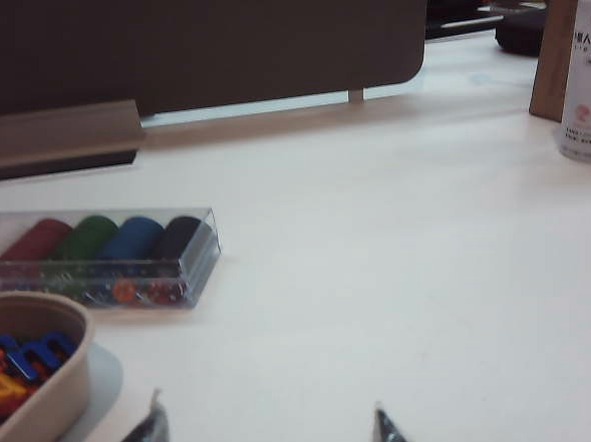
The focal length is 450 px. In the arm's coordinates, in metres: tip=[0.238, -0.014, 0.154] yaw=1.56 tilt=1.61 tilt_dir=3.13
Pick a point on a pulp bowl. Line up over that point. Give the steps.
Pulp bowl: pixel (38, 396)
Going straight down, the gripper lands: below the picture
Gap right in the picture ≈ -0.132 m
Gap up in the picture ≈ 0.085 m
Picture right, in the arm's axes = (cos(yaw), sin(yaw)) = (cos(1.56), sin(1.56)) = (0.011, 1.000)
Picture up, in the arm's axes = (-sin(yaw), cos(yaw)) = (-1.000, 0.011)
Move = gap right × picture right + gap up × picture up = -0.132 × (0.011, 1.000) + 0.085 × (-1.000, 0.011) = (-0.086, -0.131) m
Target = tip + move = (0.238, -0.014) + (-0.086, -0.131) = (0.152, -0.145) m
Distance to move = √((-0.086)² + (-0.131)²) = 0.157 m
Already lined up (within 0.02 m)? 0.157 ≥ 0.02, so no
